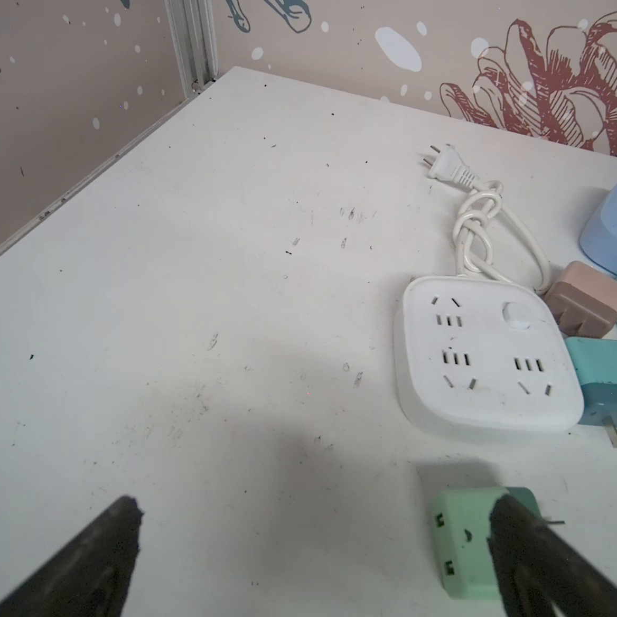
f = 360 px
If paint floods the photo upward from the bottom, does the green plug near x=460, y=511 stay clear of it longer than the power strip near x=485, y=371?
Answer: No
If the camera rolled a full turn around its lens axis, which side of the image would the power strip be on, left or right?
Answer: Right
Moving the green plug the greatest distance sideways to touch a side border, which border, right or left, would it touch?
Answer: Left
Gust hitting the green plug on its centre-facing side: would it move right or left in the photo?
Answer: Right
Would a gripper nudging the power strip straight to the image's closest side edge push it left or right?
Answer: Right
